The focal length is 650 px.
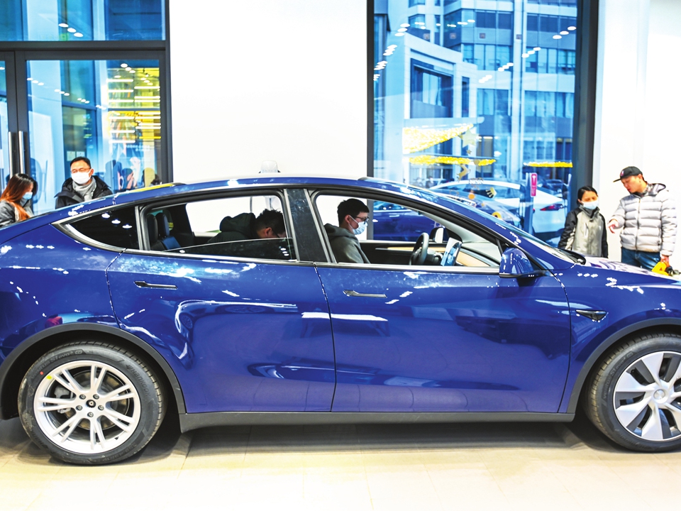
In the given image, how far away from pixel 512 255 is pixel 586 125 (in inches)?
166

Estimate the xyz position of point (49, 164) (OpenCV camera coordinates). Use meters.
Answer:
(-2.84, -0.89, 6.39)

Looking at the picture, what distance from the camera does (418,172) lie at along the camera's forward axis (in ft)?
21.9

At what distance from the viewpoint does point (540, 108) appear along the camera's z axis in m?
6.71

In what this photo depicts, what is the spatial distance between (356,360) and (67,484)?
143 cm

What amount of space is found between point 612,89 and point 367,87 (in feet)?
7.91

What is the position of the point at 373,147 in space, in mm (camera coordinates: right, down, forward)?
(325, -1056, 6361)

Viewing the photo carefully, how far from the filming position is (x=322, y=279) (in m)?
3.00

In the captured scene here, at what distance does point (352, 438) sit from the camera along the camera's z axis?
3454 mm

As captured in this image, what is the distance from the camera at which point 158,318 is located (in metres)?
2.97

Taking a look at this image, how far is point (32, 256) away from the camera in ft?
9.99

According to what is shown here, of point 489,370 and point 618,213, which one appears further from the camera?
point 618,213

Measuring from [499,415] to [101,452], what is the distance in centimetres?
191

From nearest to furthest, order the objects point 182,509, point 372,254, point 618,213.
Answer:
point 182,509
point 372,254
point 618,213

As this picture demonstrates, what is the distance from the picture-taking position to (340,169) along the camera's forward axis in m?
6.13

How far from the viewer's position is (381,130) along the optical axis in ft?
21.5

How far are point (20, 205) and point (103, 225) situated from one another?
2379 millimetres

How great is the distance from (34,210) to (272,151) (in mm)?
2463

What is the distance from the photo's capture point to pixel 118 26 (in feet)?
20.2

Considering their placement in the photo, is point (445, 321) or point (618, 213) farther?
point (618, 213)

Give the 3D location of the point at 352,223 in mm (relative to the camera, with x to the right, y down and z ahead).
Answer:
(65, -168, 3384)

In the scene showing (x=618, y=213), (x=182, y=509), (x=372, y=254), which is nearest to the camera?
(x=182, y=509)
